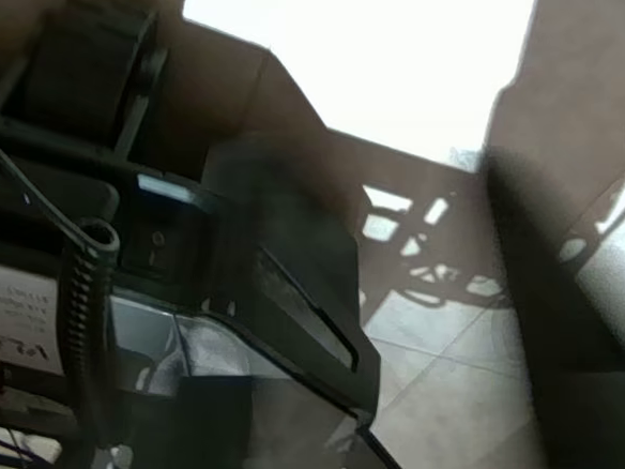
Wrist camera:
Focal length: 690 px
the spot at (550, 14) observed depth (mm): 449
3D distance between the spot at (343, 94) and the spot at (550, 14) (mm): 157
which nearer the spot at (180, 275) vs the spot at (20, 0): spot at (180, 275)
